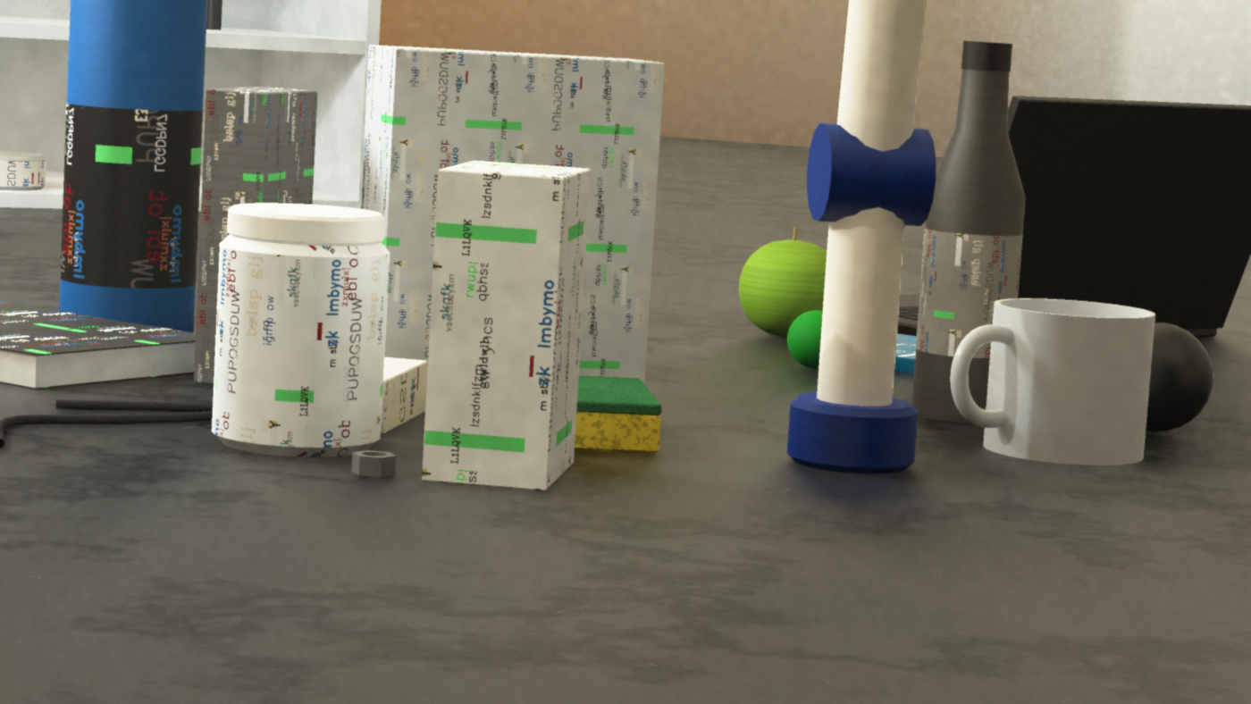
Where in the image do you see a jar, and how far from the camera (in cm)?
[300,330], 144.7 cm

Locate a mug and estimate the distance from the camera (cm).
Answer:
(1062,381), 159.0 cm

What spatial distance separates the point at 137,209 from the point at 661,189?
1.94 meters

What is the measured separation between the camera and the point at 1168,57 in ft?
16.20

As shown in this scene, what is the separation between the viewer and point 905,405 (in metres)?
1.54

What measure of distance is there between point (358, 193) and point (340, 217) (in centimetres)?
157.8

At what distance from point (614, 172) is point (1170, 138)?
63.3cm

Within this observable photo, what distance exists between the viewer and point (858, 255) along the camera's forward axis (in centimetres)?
151.4

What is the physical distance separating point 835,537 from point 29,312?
704mm

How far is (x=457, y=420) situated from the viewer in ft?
4.61

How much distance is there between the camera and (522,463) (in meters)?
1.40

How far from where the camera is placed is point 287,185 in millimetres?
1720

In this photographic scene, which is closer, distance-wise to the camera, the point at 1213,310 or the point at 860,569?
the point at 860,569

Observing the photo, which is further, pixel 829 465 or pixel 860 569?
pixel 829 465

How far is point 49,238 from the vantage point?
2554mm

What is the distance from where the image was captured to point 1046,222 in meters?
2.14

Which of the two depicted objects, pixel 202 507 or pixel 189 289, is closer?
pixel 202 507

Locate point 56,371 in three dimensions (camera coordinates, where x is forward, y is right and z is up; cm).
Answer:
(165.0, -33.1, -1.1)

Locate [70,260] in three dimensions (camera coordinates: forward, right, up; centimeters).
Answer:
(184.1, -36.0, 5.9)
